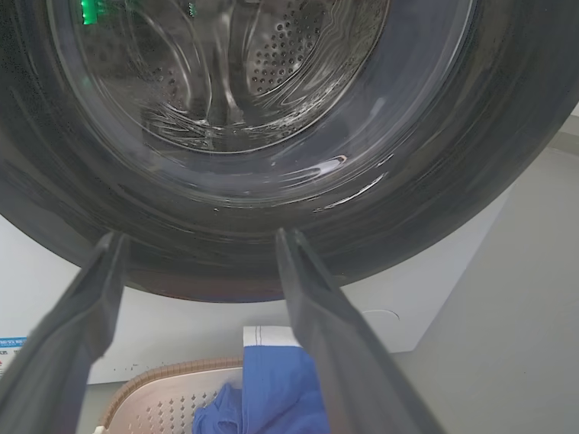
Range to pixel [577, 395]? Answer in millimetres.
Approximately 653 mm.
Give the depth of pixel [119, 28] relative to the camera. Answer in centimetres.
27.1 cm from the camera.
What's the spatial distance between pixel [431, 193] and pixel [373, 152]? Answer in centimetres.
The distance is about 6.1 cm.
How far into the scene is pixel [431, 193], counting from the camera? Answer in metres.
Looks like 0.356 m.
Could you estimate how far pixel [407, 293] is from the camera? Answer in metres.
Approximately 0.525 m.
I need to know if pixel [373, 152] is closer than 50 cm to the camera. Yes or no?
yes
